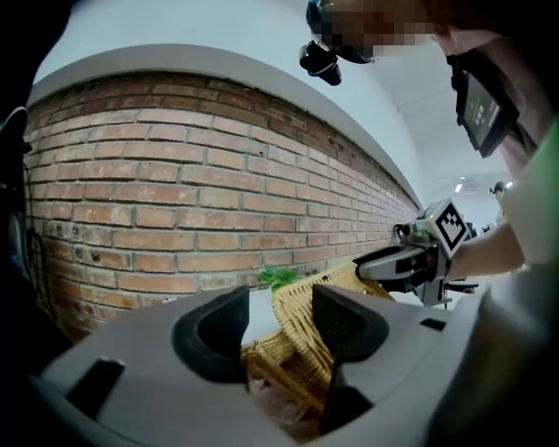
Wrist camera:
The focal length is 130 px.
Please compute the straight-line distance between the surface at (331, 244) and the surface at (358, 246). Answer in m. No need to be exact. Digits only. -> 0.25
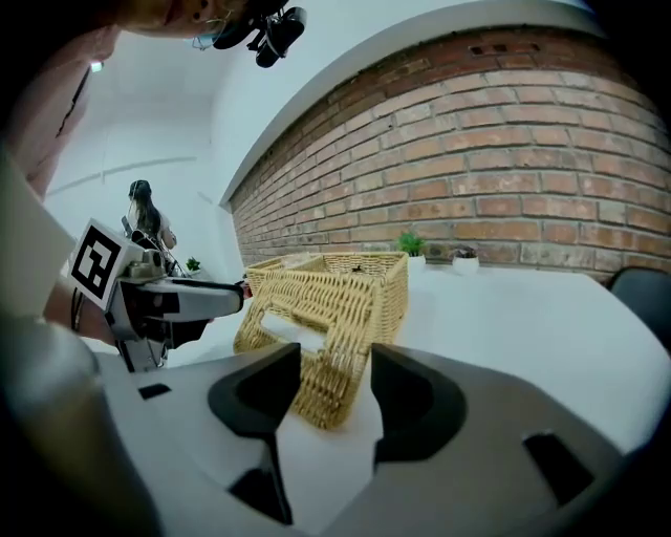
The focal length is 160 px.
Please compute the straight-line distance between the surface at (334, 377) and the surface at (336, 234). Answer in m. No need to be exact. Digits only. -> 0.59
